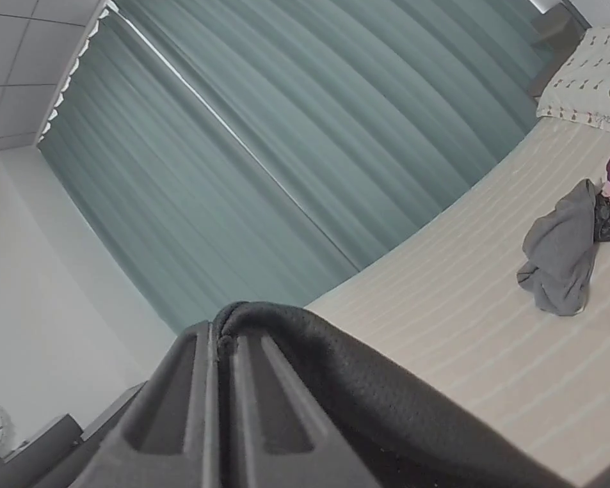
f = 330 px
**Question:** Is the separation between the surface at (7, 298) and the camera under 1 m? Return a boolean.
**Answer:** False

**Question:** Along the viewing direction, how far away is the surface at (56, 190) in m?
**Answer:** 2.43

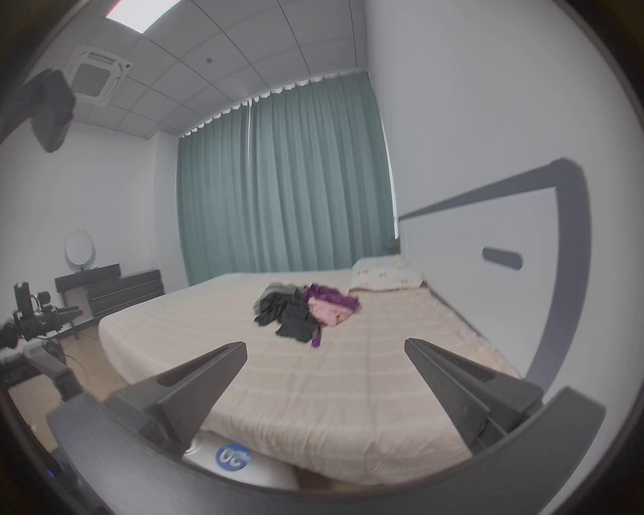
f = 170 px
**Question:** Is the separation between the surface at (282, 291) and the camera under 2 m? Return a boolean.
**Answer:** True

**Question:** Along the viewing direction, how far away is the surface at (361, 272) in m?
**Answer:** 1.08

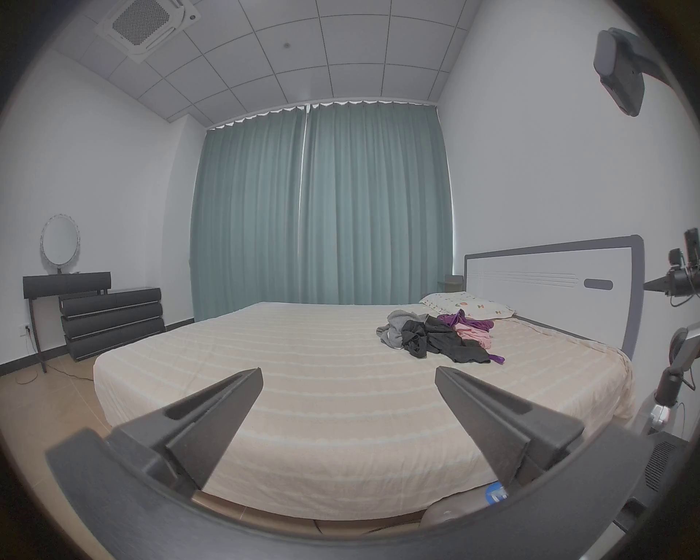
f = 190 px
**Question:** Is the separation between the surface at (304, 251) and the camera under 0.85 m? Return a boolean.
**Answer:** False

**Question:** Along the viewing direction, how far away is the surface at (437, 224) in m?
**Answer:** 1.93

